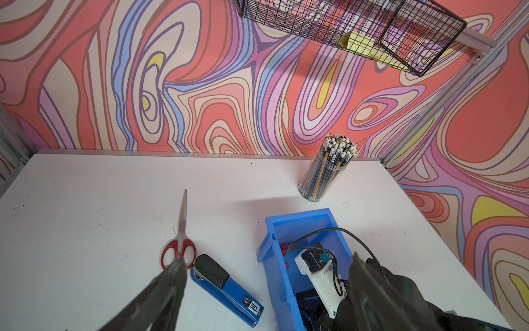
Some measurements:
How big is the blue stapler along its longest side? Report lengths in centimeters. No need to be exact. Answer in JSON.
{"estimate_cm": 14}

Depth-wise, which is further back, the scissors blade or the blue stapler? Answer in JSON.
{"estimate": "scissors blade"}

